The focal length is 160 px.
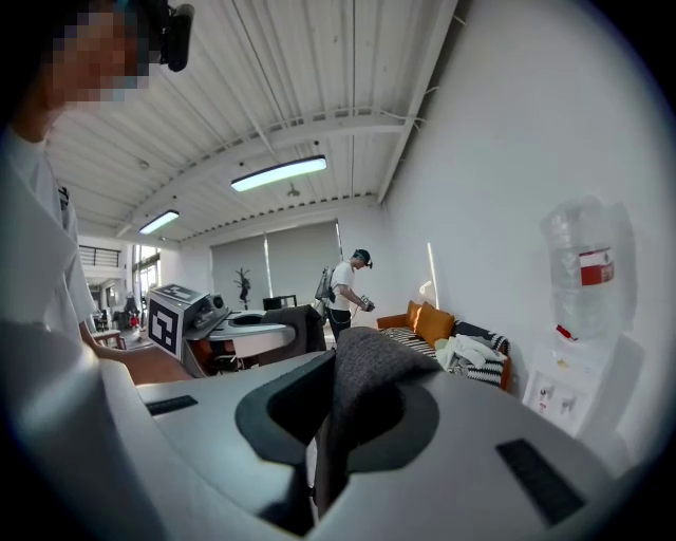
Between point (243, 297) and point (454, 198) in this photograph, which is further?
point (243, 297)

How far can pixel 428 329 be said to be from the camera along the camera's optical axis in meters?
1.488

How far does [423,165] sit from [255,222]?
10.814 feet

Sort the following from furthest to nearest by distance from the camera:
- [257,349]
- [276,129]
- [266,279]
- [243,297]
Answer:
[266,279], [243,297], [276,129], [257,349]

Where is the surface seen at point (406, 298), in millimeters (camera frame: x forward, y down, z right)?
(2667, 467, 1118)

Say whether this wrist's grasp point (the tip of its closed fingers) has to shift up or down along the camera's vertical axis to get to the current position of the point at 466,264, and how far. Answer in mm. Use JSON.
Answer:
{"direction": "up", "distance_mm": 115}

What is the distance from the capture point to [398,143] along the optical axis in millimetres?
1472

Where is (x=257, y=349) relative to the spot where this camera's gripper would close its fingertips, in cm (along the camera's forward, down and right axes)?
(6.7, 4.4, -10.0)

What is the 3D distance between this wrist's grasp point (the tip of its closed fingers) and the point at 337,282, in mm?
1669

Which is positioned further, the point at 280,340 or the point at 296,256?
the point at 296,256

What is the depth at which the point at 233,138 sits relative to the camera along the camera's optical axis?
3.940 ft

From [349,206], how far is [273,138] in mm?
2030

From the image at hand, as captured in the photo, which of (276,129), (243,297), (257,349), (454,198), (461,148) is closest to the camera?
(257,349)

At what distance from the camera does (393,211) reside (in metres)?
2.688

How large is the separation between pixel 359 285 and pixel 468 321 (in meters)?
2.069

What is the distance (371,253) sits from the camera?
3079 millimetres

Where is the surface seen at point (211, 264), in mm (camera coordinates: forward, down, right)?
(3259, -180, -3207)

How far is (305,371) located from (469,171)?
1.472 metres

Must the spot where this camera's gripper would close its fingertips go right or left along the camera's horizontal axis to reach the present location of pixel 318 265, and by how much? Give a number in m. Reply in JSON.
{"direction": "left", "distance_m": 0.493}

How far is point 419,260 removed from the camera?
2.001 metres

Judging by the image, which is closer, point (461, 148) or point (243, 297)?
point (461, 148)

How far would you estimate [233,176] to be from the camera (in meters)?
1.793

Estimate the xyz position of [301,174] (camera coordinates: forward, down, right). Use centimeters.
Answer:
(215.2, -147.3, -62.1)

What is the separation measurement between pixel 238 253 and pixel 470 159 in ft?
13.949

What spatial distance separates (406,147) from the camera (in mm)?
1703

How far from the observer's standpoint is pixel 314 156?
56.96 inches

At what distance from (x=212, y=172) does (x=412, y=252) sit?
9.212ft
